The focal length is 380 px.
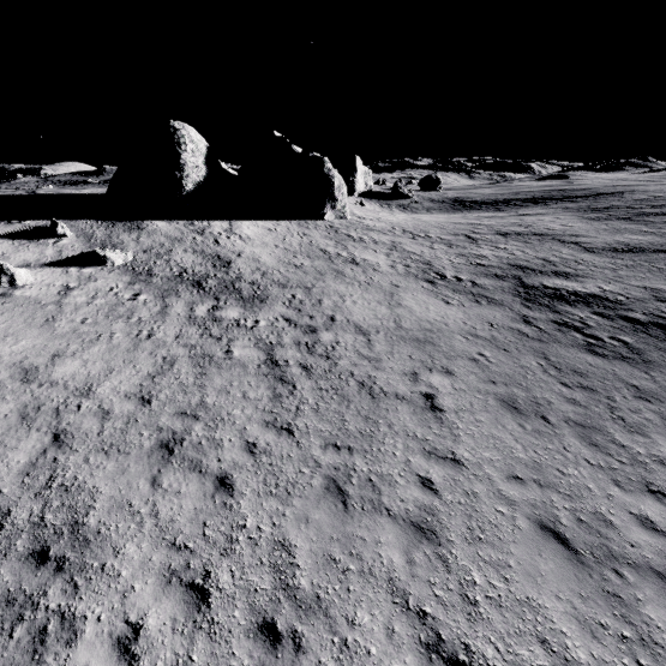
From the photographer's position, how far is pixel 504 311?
57.5ft

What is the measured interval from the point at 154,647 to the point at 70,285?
53.0 feet

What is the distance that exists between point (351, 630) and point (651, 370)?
12.7 metres

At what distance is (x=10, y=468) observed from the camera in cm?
822

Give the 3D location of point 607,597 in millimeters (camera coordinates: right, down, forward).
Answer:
(4393, 4215, 6370)

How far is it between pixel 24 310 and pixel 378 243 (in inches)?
866

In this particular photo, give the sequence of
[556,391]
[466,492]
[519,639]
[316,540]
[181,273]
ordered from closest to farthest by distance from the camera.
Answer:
[519,639] → [316,540] → [466,492] → [556,391] → [181,273]

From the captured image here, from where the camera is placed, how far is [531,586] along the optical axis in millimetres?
6521

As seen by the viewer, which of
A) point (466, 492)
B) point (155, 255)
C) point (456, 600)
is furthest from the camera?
point (155, 255)

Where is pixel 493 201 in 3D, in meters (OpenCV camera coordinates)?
(30.06, -24.86, 71.49)

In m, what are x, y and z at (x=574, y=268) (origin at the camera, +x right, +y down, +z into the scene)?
(14.63, -3.98, 23.39)

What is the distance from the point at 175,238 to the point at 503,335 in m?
20.7

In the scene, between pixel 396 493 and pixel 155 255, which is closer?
pixel 396 493

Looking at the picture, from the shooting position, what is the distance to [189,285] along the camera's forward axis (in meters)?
18.9

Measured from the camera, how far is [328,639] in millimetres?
5748

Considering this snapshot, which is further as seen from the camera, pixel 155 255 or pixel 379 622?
pixel 155 255

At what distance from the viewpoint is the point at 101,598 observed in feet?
19.9

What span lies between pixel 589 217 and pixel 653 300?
2735cm

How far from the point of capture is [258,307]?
17241 mm

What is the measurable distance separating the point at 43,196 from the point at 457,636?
3943 centimetres

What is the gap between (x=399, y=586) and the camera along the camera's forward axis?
6471mm

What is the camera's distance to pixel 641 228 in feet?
107

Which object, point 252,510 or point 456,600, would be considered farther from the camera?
point 252,510
